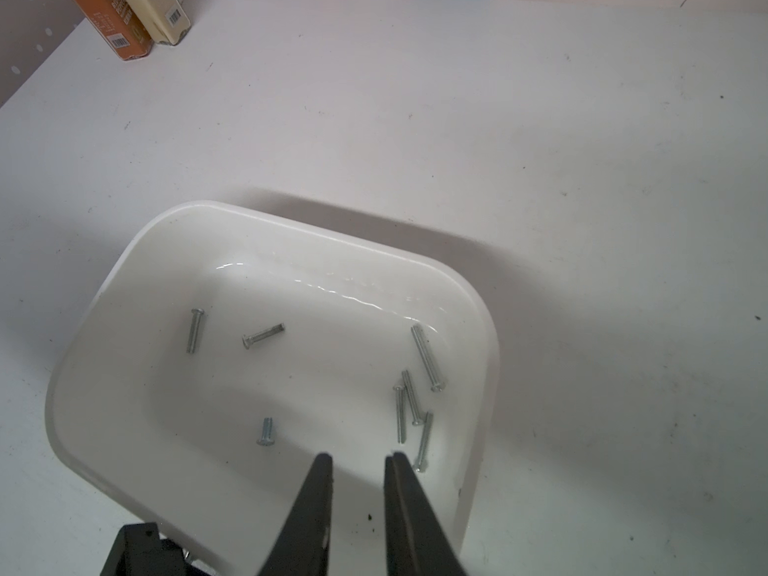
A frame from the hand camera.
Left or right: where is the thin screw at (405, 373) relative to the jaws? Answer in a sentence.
Measured against the claw, the thin screw at (405, 373) lies right.
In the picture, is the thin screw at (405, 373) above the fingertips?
Yes.
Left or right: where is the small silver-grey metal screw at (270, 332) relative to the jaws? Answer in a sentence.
Measured against the claw, the small silver-grey metal screw at (270, 332) lies left.
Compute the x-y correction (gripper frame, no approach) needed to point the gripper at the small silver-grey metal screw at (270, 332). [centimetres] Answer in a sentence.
To line the gripper up with the small silver-grey metal screw at (270, 332) in its own frame, it should move 6.5 centimetres left and 5.9 centimetres down.
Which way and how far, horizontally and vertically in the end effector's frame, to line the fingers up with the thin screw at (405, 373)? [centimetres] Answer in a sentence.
To line the gripper up with the thin screw at (405, 373) in its own frame, it should move 3.4 centimetres right and 6.8 centimetres down.
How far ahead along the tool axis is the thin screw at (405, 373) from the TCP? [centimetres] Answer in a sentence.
Depth-wise, along the approach, the thin screw at (405, 373) lies in front of the fingers by 11.5 centimetres.
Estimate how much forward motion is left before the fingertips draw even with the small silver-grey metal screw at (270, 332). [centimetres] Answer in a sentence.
The along-axis distance from the fingertips to the small silver-grey metal screw at (270, 332) works out to 14.8 centimetres.
